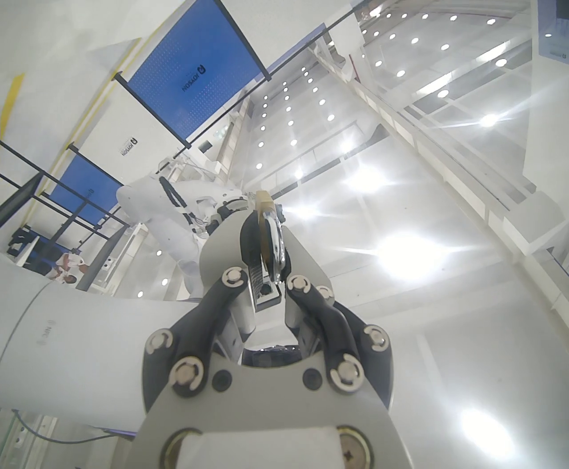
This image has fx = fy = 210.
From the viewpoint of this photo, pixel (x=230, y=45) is 7.5 feet away.
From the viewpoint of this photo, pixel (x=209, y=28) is 7.1 feet away.
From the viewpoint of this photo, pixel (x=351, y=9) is 6.5 feet away.
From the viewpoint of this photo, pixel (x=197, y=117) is 9.3 feet away.
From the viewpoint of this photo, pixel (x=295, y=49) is 7.5 feet away.
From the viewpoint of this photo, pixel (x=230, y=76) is 8.1 feet away.
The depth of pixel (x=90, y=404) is 1.0 feet.
